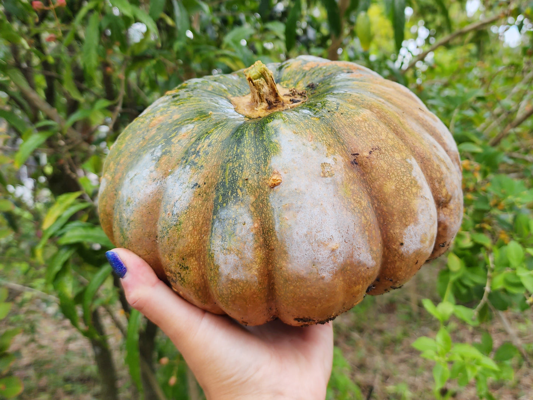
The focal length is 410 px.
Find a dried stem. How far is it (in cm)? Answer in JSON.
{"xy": [487, 287], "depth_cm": 41.3}
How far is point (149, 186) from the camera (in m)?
0.326
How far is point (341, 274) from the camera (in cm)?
29.2
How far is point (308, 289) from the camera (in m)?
0.292
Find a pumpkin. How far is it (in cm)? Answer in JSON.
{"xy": [285, 189], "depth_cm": 29.5}
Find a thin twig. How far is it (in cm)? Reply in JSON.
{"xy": [452, 37], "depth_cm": 57.1}
